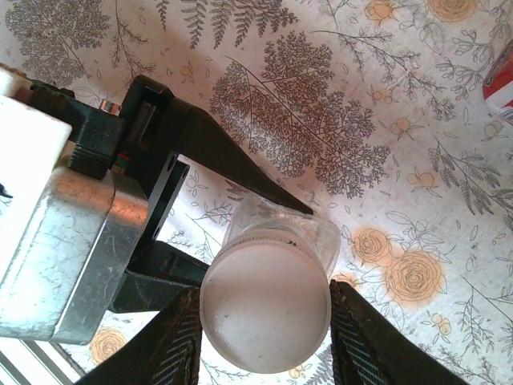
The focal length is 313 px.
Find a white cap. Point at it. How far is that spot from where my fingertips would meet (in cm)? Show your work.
Where the fingertips would meet: at (264, 299), depth ≈ 9.6 cm
White cap: at (265, 309), depth ≈ 8.9 cm
Forward = object depth - fingertip depth = 8.9 - 9.6 = -0.7 cm
Right of the fingertips ≈ 0.0 cm
Down from the fingertips ≈ 0.1 cm
Distance = √(forward² + right² + down²) = √((-0.7)² + 0.0² + 0.1²) = 0.7 cm
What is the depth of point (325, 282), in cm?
9.0
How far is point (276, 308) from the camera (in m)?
0.09
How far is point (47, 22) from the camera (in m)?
0.27
